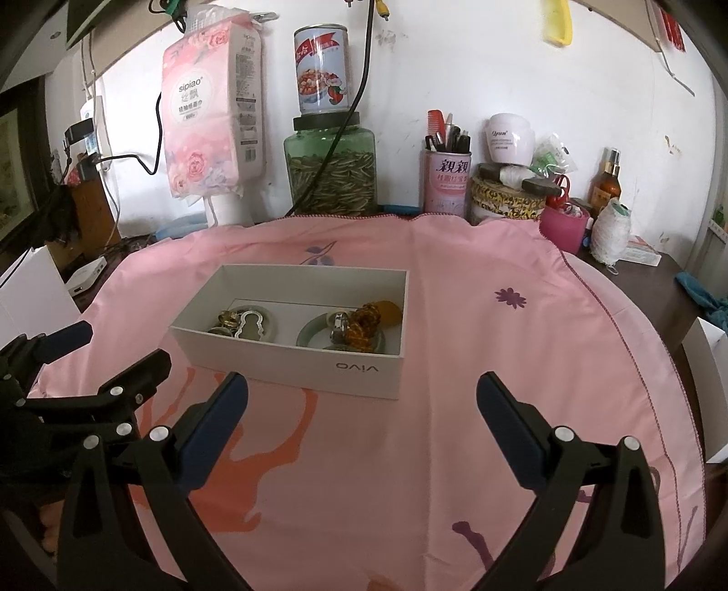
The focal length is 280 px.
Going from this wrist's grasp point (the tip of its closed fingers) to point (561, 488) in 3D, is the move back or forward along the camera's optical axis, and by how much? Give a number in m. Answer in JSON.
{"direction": "back", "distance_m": 0.091}

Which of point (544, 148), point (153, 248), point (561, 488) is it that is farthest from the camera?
point (153, 248)

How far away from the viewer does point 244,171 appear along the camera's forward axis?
32.1 centimetres

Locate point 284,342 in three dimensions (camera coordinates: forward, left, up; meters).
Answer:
(0.233, 0.067, -0.039)

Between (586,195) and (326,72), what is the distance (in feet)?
1.470

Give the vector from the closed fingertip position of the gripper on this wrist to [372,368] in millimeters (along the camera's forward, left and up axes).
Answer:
(39, -6, -7)

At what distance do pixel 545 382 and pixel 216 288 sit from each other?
12.10 inches

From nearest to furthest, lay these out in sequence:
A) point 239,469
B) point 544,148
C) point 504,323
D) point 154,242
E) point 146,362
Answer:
point 146,362
point 239,469
point 504,323
point 544,148
point 154,242

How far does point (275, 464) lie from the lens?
5.89 inches

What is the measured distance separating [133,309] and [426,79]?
50.3 cm

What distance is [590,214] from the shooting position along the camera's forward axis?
1.058 feet

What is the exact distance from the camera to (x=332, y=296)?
25.7 cm

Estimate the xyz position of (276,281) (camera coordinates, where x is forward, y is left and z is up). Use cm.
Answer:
(25.5, 8.0, 1.5)

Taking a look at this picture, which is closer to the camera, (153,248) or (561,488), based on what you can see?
(561,488)

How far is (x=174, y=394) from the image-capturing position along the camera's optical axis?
189mm

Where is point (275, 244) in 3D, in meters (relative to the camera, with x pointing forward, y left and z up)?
(0.325, 0.105, 0.064)

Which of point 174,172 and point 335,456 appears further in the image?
point 174,172

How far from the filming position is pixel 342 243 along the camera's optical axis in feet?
1.143

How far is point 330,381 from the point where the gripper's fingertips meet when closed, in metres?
0.062

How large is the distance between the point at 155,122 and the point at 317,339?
511 mm

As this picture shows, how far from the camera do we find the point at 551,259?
28.9 cm

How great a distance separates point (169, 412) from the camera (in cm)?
17.5

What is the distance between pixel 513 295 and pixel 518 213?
11.2 cm

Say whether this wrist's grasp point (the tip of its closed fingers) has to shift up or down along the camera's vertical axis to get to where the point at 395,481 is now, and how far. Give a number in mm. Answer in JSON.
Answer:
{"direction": "down", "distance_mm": 73}

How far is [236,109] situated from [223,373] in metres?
0.311

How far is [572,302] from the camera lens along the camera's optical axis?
0.246 m

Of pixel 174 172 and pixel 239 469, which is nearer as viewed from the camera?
pixel 239 469
